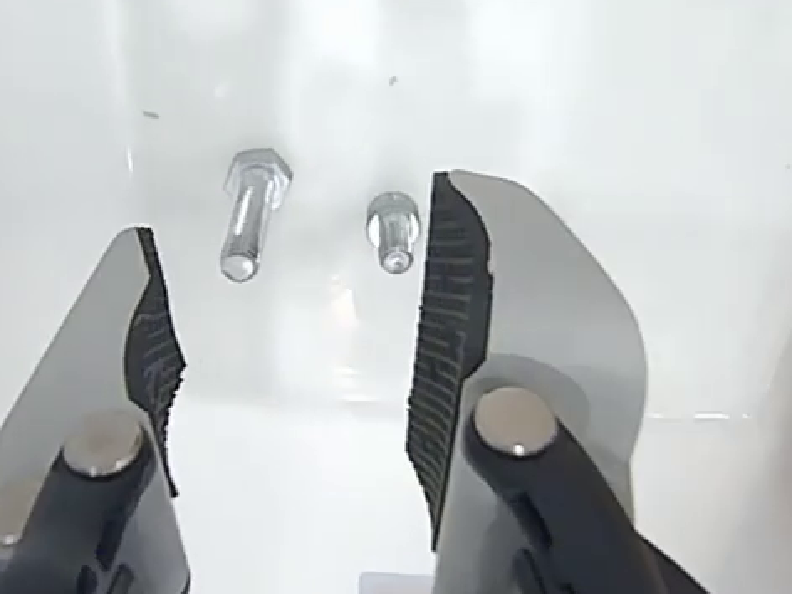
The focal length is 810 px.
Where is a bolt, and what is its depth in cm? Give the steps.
Pixel: (257, 182)
Edges: (223, 274), (269, 148)
Span in the image = √((269 - 223)² + (274 - 148)²) = 134 px
Real span ≈ 3.0 cm
Depth = focal length × real span / span in the image = 810 × 3.0 / 134 = 18.1 cm
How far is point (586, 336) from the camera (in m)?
0.098
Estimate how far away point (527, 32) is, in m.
0.170
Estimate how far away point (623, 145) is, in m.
0.184
